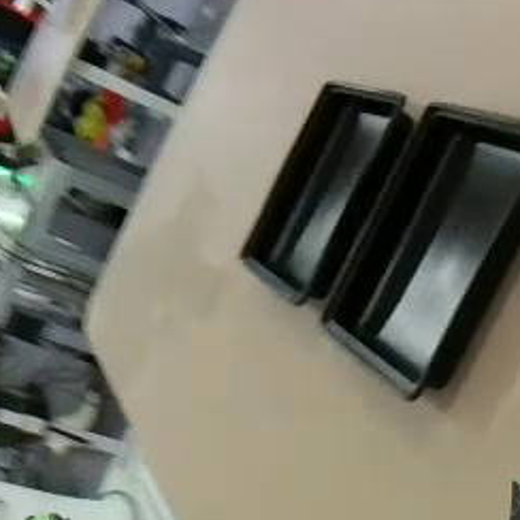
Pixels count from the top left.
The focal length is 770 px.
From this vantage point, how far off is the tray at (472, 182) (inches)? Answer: Roughly 21.4 inches.
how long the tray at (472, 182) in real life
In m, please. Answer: Roughly 0.190 meters.
